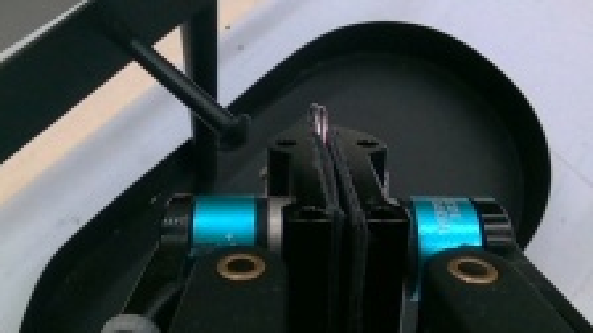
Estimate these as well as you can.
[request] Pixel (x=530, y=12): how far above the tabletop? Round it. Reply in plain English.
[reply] Its height is 0 centimeters.
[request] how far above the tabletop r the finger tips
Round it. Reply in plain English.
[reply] The drop is 19 centimeters.
